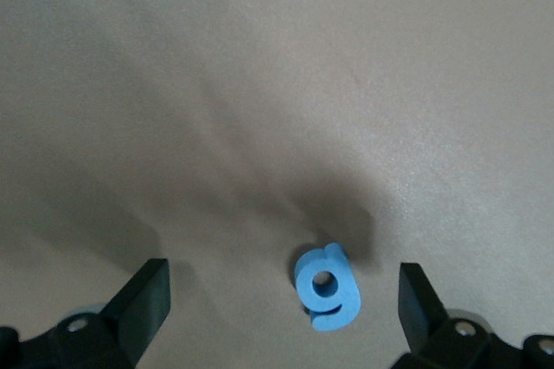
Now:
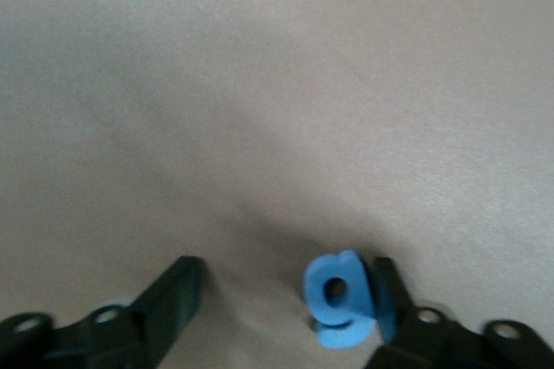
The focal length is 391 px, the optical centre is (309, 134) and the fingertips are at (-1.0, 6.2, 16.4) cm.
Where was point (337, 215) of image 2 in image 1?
[319, 205]
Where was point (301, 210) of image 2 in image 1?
[283, 198]
